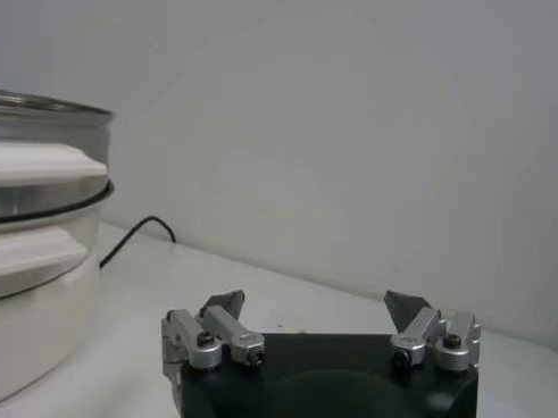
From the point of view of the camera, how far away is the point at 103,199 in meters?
0.338

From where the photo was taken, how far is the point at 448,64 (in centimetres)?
49.2

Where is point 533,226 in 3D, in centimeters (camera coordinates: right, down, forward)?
(34.4, 2.4, 48.9)

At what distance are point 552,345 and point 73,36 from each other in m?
0.932

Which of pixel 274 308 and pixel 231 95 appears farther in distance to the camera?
pixel 231 95

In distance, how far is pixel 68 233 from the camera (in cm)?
28.5

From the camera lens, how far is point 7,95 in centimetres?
43.4

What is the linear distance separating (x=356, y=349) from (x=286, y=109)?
0.477 meters

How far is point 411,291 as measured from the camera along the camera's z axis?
0.559m

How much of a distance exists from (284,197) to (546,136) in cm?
37.0

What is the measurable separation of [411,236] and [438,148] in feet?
0.433

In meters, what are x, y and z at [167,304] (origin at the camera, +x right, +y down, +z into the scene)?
(-0.137, 0.119, 0.471)

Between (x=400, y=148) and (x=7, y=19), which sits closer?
(x=400, y=148)

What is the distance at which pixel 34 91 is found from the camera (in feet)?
2.461

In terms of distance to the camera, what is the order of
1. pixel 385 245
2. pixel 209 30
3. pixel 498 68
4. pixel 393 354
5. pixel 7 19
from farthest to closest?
pixel 7 19 > pixel 209 30 > pixel 385 245 > pixel 498 68 > pixel 393 354

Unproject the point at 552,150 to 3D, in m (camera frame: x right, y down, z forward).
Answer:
(0.354, -0.076, 0.466)

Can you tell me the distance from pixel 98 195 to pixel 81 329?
4.98 inches

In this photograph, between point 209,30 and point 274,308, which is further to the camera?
point 209,30

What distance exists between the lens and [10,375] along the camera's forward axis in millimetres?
291

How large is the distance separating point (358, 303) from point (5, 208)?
17.45 inches

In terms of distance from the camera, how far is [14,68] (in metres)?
0.759

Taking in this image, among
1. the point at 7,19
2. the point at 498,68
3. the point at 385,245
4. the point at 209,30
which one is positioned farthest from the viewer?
the point at 7,19

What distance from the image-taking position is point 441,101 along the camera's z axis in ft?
1.651
